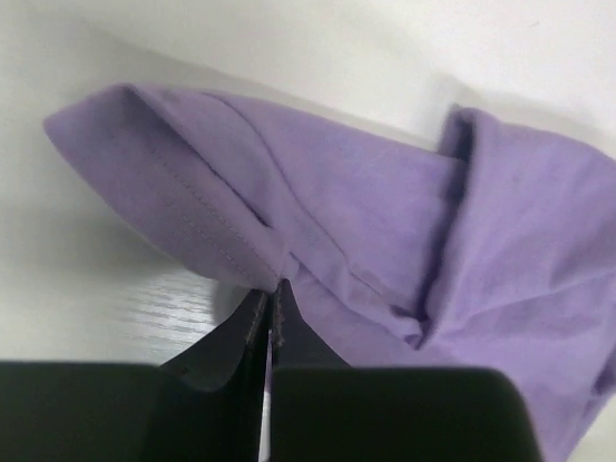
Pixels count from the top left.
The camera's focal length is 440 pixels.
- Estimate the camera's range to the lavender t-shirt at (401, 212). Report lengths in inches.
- 6.9 in
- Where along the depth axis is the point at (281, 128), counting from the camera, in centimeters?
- 14.0 cm
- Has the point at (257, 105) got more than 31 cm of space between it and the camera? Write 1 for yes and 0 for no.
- 0
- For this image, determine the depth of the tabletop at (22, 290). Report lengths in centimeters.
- 12.2 cm
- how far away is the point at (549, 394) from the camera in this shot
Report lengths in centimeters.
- 26.6 cm
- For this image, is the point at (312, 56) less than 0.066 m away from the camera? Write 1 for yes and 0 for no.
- 0
